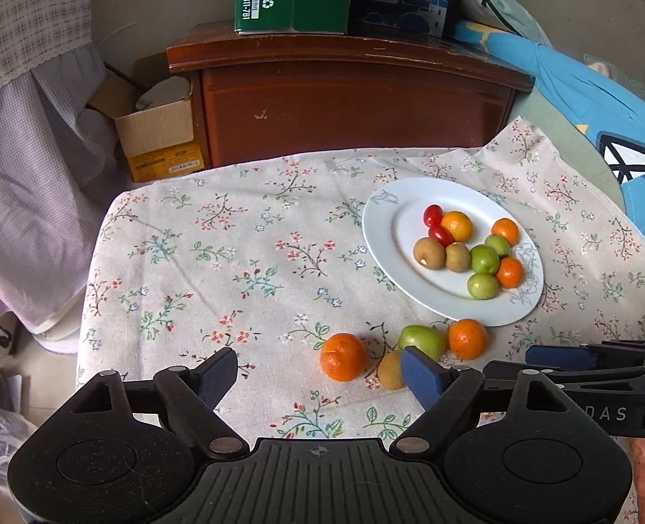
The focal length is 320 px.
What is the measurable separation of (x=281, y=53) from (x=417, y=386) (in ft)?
1.022

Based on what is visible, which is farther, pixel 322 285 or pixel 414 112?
pixel 414 112

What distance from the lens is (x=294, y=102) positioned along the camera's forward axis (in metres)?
0.330

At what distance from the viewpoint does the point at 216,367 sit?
11.7 centimetres

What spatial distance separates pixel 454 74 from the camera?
338mm

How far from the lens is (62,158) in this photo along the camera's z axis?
312 mm

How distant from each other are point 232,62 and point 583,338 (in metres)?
0.452

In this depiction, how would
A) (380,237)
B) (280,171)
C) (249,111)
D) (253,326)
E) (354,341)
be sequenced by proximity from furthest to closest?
(280,171) > (249,111) > (380,237) > (253,326) > (354,341)

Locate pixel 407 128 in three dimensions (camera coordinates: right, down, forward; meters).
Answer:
(0.114, -0.182, 0.395)

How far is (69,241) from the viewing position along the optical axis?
385mm

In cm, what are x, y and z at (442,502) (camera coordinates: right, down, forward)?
(2.1, 4.2, 4.1)

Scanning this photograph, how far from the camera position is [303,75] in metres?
0.306

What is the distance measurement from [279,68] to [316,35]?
5.5cm

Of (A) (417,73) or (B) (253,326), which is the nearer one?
(B) (253,326)

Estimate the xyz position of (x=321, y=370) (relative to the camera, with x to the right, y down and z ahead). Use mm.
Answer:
(-1, 77, 217)

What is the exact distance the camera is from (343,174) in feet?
1.192

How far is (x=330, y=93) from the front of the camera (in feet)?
1.092

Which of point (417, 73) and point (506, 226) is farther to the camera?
point (417, 73)

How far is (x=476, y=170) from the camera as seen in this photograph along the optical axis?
41.3 centimetres

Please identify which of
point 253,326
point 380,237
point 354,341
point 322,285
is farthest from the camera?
point 380,237

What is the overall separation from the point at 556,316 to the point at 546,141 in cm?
26.9

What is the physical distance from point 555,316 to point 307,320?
0.812 feet

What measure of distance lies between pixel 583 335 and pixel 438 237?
0.634 feet
